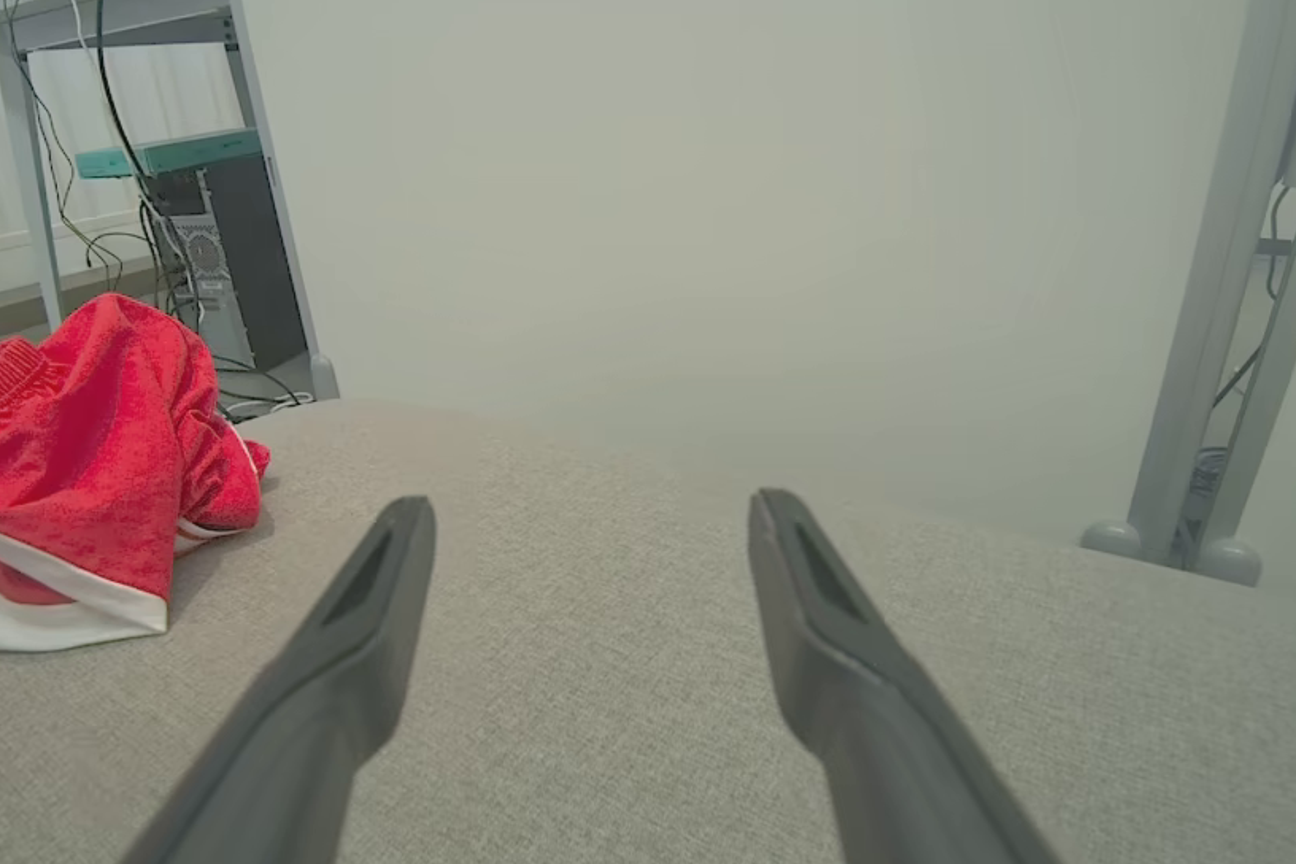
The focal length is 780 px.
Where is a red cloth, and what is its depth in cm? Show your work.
Position in the image: (67, 459)
Edges: (21, 340), (41, 649)
Apparent size = sqrt((41 - 21)^2 + (649 - 340)^2) = 310 px
Physical size: about 13.4 cm
Distance from the camera = focal length * physical size / apparent size = 780 * 13.4 / 310 = 33.7 cm
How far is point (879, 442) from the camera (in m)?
0.66
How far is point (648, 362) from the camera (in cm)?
76.0
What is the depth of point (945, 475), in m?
0.63
